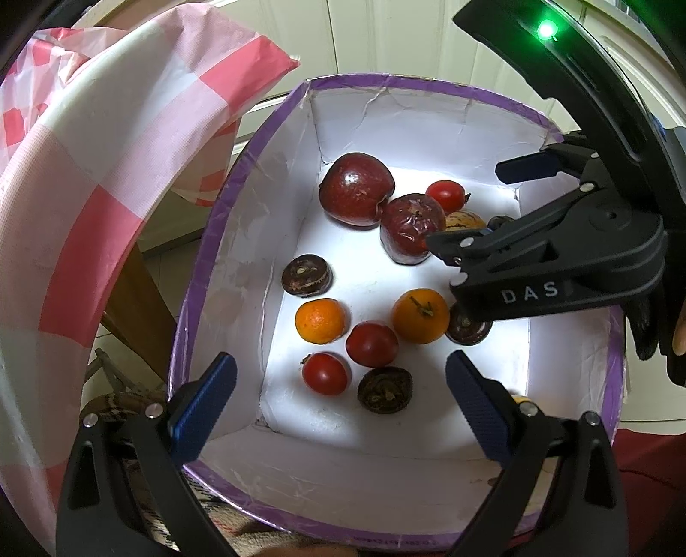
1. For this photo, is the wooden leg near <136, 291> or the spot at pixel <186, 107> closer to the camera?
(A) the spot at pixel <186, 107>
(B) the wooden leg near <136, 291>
(A) the spot at pixel <186, 107>
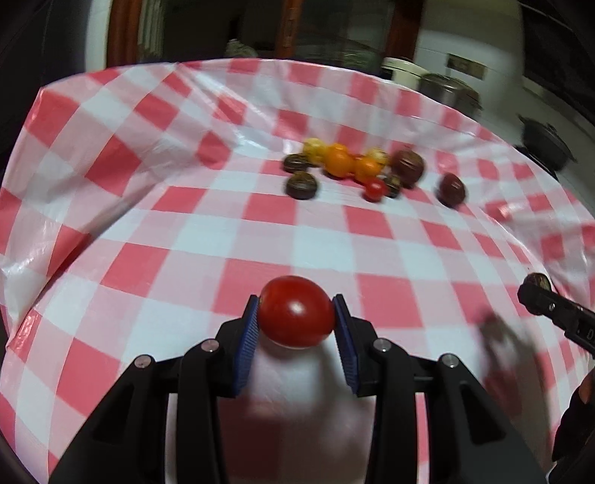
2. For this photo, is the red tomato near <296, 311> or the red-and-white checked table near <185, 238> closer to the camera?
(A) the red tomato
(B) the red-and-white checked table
(A) the red tomato
